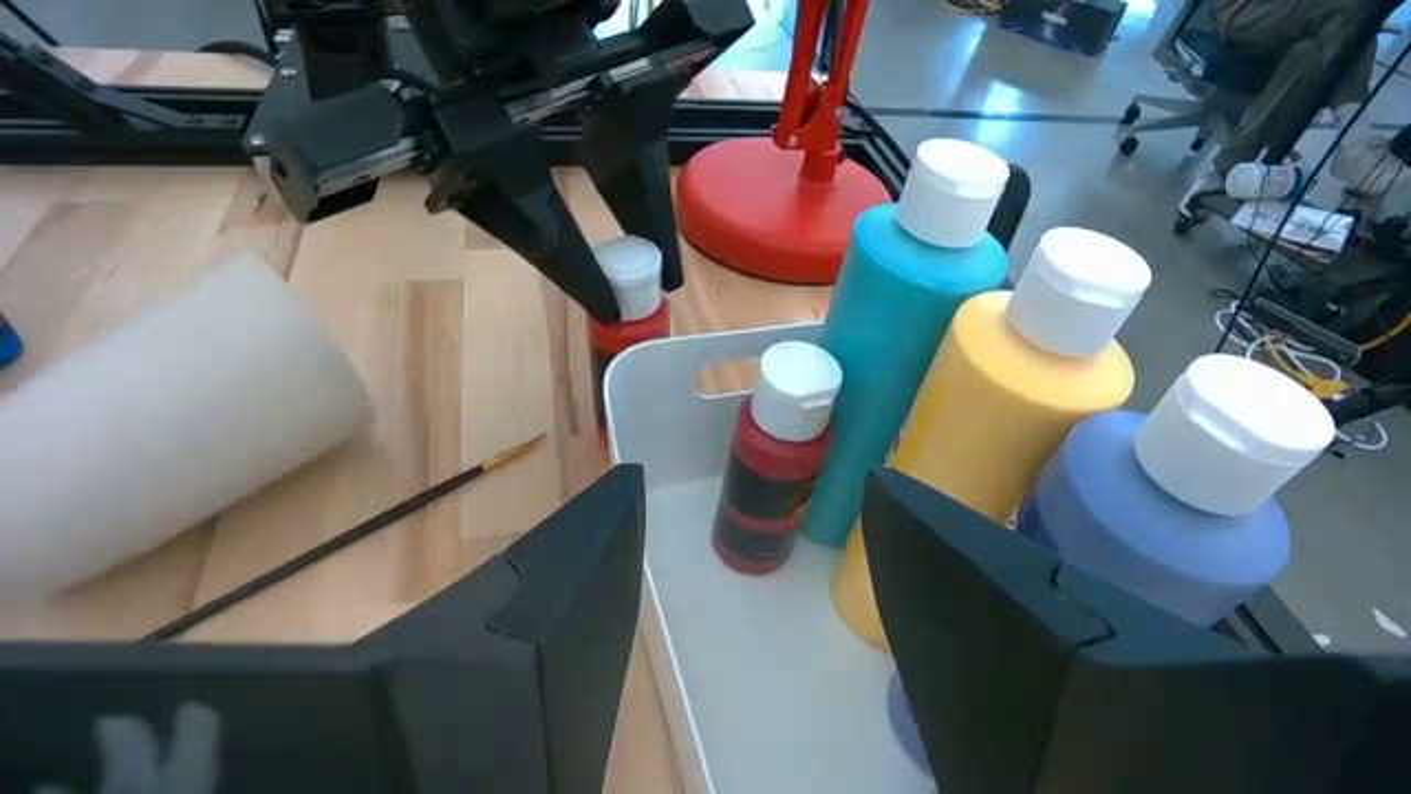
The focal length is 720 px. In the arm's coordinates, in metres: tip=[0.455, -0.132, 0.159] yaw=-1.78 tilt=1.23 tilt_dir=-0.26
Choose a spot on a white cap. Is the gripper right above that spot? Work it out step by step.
White cap: at (1237, 428)
Where the gripper would land: below the picture
Offset right in the picture: about 0.095 m
Offset up in the picture: about 0.029 m
Picture right, in the arm's axes = (cos(yaw), sin(yaw)) = (cos(-1.78), sin(-1.78)) = (-0.208, -0.978)
Picture up, in the arm's axes = (-sin(yaw), cos(yaw)) = (0.978, -0.208)
Move = offset right * picture right + offset up * picture up = 0.095 * (-0.208, -0.978) + 0.029 * (0.978, -0.208) = (0.009, -0.099) m
Goal = tip + move = (0.455, -0.132) + (0.009, -0.099) = (0.464, -0.231) m
Distance to move = sqrt(0.009^2 + (-0.099)^2) = 0.099 m
Lined up (within 0.02 m)? 0.099 >= 0.02, so no
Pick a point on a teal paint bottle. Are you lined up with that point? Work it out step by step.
Teal paint bottle: at (922, 261)
Where the gripper would land: below the picture
Offset right in the picture: about 0.058 m
Offset up in the picture: about 0.117 m
Picture right, in the arm's axes = (cos(yaw), sin(yaw)) = (cos(-1.78), sin(-1.78)) = (-0.208, -0.978)
Picture up, in the arm's axes = (-sin(yaw), cos(yaw)) = (0.978, -0.208)
Move = offset right * picture right + offset up * picture up = 0.058 * (-0.208, -0.978) + 0.117 * (0.978, -0.208) = (0.102, -0.081) m
Goal = tip + move = (0.455, -0.132) + (0.102, -0.081) = (0.557, -0.213) m
Distance to move = sqrt(0.102^2 + (-0.081)^2) = 0.130 m
Lined up (within 0.02 m)? 0.130 >= 0.02, so no
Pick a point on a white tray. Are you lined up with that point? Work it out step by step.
White tray: at (772, 682)
Where the gripper would land: below the picture
Offset right in the picture: about 0.035 m
Offset up in the picture: about 0.061 m
Picture right, in the arm's axes = (cos(yaw), sin(yaw)) = (cos(-1.78), sin(-1.78)) = (-0.208, -0.978)
Picture up, in the arm's axes = (-sin(yaw), cos(yaw)) = (0.978, -0.208)
Move = offset right * picture right + offset up * picture up = 0.035 * (-0.208, -0.978) + 0.061 * (0.978, -0.208) = (0.052, -0.047) m
Goal = tip + move = (0.455, -0.132) + (0.052, -0.047) = (0.507, -0.179) m
Distance to move = sqrt(0.052^2 + (-0.047)^2) = 0.070 m
Lined up (within 0.02 m)? 0.070 >= 0.02, so no
